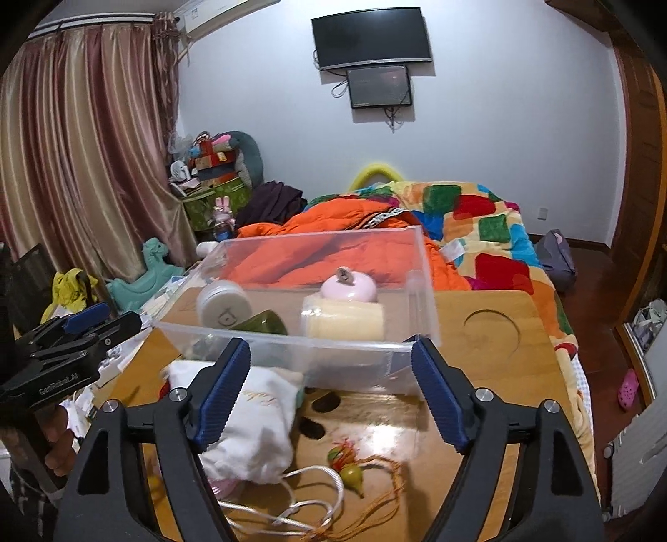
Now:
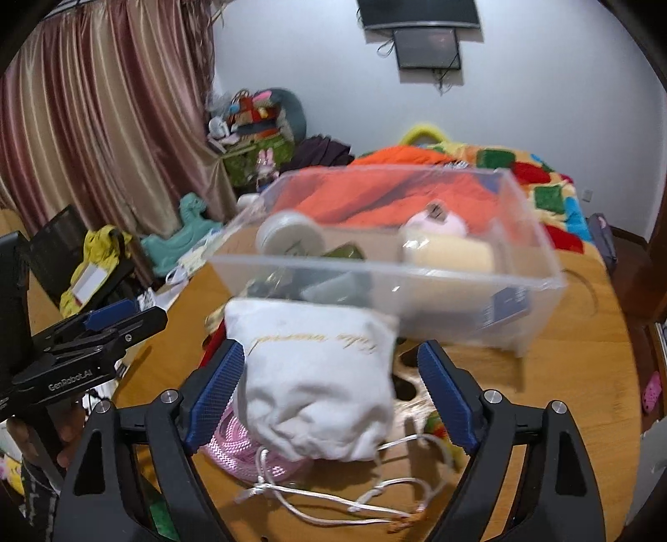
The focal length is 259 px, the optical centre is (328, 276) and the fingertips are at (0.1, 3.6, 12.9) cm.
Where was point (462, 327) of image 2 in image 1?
[364, 378]
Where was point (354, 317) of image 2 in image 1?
[261, 375]
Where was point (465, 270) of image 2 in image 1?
[348, 338]
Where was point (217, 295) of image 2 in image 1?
[170, 351]
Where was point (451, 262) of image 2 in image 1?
[341, 330]
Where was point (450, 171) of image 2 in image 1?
[371, 230]
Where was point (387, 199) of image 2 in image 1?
[318, 256]
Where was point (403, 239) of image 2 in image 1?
[305, 308]
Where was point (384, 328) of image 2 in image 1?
[287, 384]
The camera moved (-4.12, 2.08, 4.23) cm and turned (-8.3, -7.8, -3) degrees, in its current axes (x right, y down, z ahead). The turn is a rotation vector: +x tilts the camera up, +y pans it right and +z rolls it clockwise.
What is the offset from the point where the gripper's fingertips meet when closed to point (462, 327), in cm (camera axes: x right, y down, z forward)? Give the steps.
Same point in image 1: (364, 378)
Lens distortion: too large to triangulate
Depth by eye ≈ 15.3 cm
Right of the camera ≈ 8.9 cm
Down from the camera ≈ 3.3 cm
From the fingertips = (right, down, depth) − fingertips = (8.9, 3.3, 15.3) − (0.1, 3.6, 12.9) = (8.8, -0.3, 2.4) cm
If I closed now, would that point be between the fingertips? no
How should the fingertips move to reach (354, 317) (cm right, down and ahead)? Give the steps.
Same point in image 1: (261, 375)
Lens distortion: too large to triangulate
Depth by eye ≈ 13.8 cm
Right of the camera = (x − centre x) × depth / focal length = (354 − 328) × 13.8 / 259 = 1.4 cm
Down from the camera = (y − centre y) × depth / focal length = (317 − 276) × 13.8 / 259 = 2.2 cm
From the fingertips = (right, down, depth) − fingertips = (1.4, 2.2, 13.8) − (0.1, 3.6, 12.9) = (1.3, -1.4, 0.9) cm
If I closed now, would that point be between the fingertips? maybe
